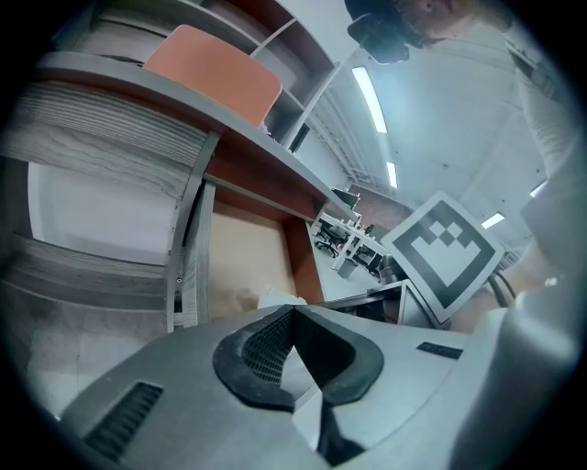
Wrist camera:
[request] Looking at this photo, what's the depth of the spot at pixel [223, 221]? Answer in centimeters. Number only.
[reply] 18.6
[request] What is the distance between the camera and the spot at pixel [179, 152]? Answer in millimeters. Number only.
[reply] 92
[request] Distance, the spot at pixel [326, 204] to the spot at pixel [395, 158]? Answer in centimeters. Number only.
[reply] 390.3
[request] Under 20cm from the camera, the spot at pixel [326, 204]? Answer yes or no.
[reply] no
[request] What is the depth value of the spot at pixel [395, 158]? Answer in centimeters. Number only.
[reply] 268.0
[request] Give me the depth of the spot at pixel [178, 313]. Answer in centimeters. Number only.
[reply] 17.8
